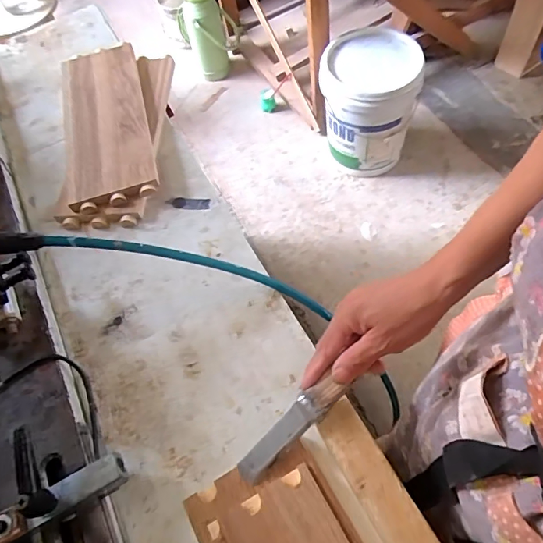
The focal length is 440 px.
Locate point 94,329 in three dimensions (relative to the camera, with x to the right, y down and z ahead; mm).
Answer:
(-205, 67, 510)

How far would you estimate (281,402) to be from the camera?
0.445 meters

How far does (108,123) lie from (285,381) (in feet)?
1.480

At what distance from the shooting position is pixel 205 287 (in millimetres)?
518

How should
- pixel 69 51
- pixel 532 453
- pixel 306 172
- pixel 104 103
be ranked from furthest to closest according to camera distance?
pixel 306 172
pixel 69 51
pixel 104 103
pixel 532 453

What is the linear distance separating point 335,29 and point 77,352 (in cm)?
200.2

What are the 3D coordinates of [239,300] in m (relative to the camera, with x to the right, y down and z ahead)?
(-0.037, 0.034, 0.506)

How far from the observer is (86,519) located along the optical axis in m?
0.391

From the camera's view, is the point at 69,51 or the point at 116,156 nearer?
the point at 116,156

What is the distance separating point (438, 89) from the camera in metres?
1.749

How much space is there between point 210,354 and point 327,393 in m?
0.147

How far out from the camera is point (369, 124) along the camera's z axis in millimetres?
1371

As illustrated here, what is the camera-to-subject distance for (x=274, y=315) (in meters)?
0.492

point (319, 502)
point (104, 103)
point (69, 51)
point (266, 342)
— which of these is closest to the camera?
point (319, 502)

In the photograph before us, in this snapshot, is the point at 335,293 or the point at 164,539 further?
the point at 335,293

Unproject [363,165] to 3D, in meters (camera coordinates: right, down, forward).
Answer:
(0.321, -0.367, 1.528)

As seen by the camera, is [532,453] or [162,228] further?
[162,228]

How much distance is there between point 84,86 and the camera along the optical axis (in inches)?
26.77

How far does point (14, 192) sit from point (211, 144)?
3.948ft

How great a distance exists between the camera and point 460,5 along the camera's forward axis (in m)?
1.737

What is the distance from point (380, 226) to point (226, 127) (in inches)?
30.22

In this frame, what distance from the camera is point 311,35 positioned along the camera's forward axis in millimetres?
1361

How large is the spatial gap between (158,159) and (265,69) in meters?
1.369
